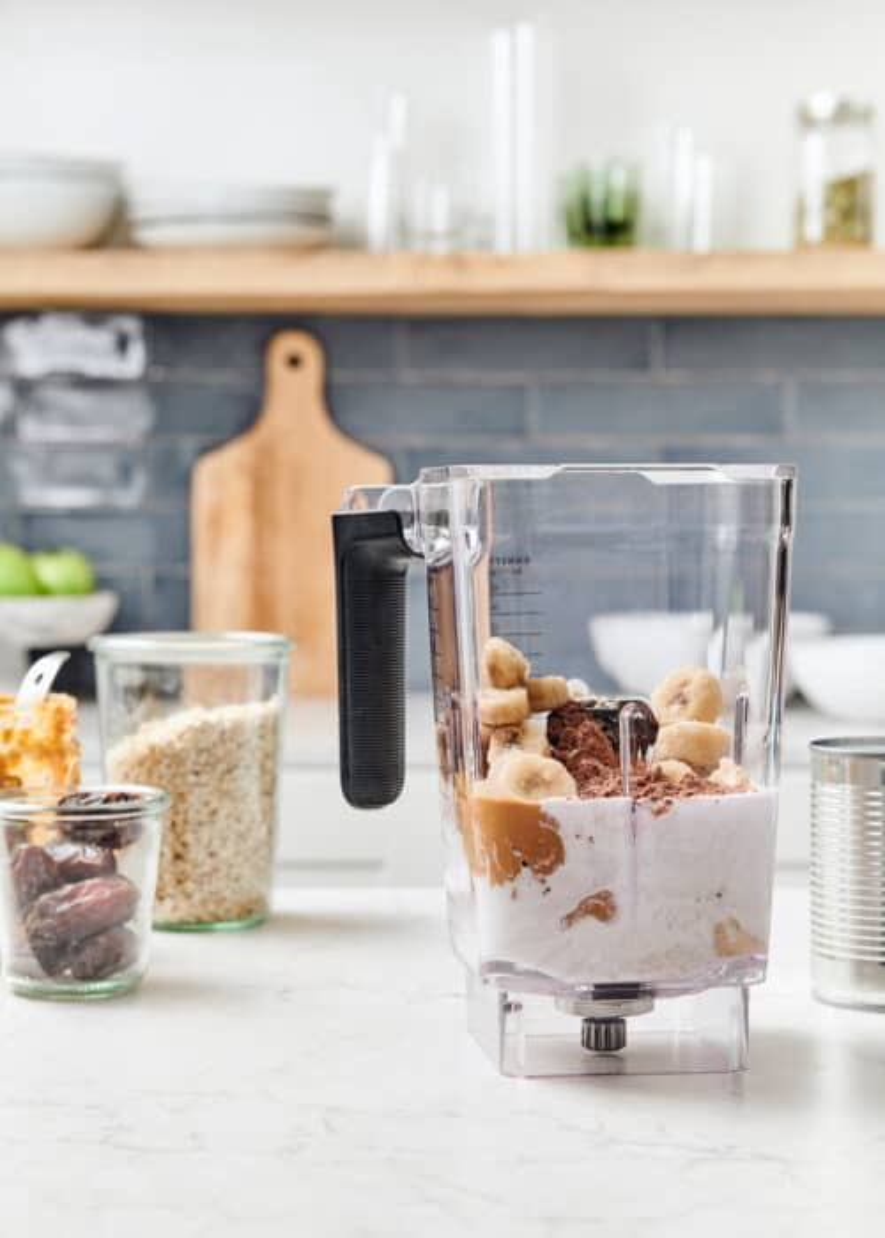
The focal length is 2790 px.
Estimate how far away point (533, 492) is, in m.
1.10
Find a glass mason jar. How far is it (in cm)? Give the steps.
Location: (200, 763)
Opposite edges: (179, 632), (229, 925)
Apparent span = √((229 - 179)² + (925 - 632)²) = 297 px
True span ≈ 14.5 cm
Depth = focal length × true span / apparent span = 2790 × 14.5 / 297 = 136.2 cm
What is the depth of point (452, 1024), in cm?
117.1
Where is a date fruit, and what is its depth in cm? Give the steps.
Location: (78, 911)
Opposite edges: (25, 932), (137, 888)
Apparent span = √((137 - 25)² + (932 - 888)²) = 120 px
True span ≈ 5.2 cm
Depth = focal length × true span / apparent span = 2790 × 5.2 / 120 = 120.9 cm
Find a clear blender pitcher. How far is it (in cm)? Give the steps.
Location: (588, 741)
Opposite edges: (540, 466), (641, 1070)
Apparent span = √((641 - 540)² + (1070 - 466)²) = 612 px
True span ≈ 24.2 cm
Depth = focal length × true span / apparent span = 2790 × 24.2 / 612 = 110.3 cm
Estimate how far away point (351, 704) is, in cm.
121.3
